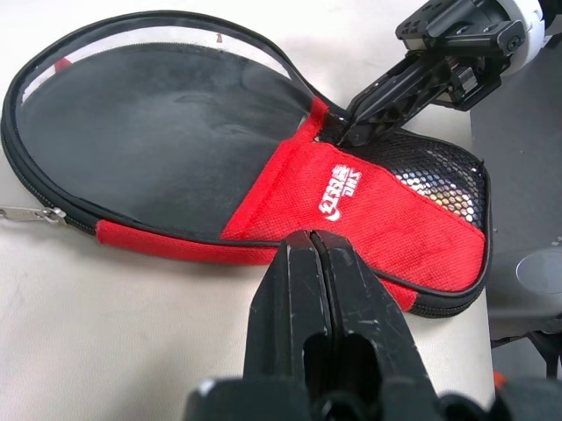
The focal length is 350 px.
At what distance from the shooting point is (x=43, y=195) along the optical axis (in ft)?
0.49

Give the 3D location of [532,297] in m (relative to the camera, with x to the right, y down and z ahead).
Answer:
(0.238, 0.080, 0.330)

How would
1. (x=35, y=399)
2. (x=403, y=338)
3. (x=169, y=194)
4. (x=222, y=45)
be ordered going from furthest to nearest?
(x=222, y=45), (x=169, y=194), (x=35, y=399), (x=403, y=338)

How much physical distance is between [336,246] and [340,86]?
22.2 cm

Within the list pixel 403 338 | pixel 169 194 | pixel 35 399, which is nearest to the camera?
pixel 403 338

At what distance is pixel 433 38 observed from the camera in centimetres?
17.5

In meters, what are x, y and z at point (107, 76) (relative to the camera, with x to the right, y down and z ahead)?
(-0.096, -0.076, 0.191)

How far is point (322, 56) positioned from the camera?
29.8cm

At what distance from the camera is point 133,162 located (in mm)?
165

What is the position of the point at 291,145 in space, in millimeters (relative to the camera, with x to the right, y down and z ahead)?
(5, -35, 177)

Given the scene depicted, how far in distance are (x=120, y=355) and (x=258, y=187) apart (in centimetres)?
8.8

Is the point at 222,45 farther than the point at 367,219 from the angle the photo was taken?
Yes

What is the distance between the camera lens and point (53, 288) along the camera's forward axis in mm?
143

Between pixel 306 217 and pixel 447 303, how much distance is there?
2.86 inches

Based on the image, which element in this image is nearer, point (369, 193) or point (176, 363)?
point (176, 363)

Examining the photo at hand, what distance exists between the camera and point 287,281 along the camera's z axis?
0.226 feet

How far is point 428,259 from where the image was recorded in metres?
0.16

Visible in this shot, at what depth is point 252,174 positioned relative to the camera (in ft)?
0.56

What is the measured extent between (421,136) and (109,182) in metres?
0.17

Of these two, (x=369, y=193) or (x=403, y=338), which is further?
(x=369, y=193)

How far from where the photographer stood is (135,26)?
20.8 cm

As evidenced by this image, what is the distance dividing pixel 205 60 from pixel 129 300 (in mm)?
149

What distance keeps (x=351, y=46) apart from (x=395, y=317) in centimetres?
31.1
